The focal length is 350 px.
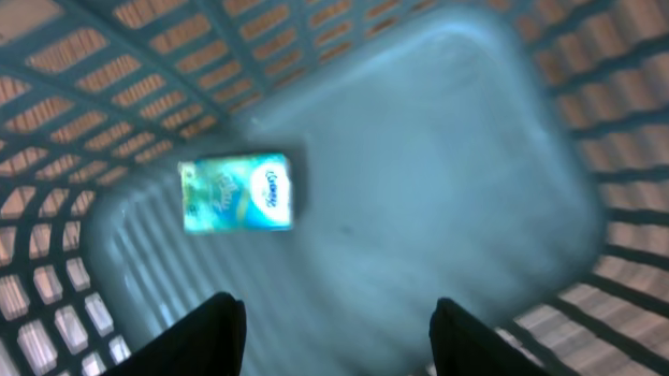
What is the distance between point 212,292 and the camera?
0.268 meters

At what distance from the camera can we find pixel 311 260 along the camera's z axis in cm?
26.8

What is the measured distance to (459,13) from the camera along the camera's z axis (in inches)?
10.43

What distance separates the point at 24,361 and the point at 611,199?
37.9 centimetres

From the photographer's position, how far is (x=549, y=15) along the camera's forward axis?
225mm

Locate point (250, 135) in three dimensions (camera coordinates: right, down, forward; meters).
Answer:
(-0.065, -0.040, 0.271)

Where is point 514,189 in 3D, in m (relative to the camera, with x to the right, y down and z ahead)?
(0.138, 0.001, 0.264)

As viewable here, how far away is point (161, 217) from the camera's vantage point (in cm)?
26.9

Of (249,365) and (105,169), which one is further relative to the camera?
(249,365)

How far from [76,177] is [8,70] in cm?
10.8

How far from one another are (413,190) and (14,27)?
233 millimetres

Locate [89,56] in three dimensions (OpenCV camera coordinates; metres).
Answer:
(-0.101, -0.054, 0.143)

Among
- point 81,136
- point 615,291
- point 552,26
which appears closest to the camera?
point 81,136

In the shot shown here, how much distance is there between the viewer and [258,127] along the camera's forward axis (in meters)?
0.271

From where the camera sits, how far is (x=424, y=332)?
0.263m

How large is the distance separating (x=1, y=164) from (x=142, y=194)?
97 mm

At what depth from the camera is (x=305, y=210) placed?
269 millimetres

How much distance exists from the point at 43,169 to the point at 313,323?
20.0 centimetres

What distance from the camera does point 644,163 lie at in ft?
0.699

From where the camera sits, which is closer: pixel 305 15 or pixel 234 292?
pixel 305 15

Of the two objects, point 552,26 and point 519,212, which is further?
point 519,212

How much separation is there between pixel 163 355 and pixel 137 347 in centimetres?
24.2

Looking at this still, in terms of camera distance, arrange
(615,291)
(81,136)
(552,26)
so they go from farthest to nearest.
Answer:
(615,291) > (552,26) > (81,136)
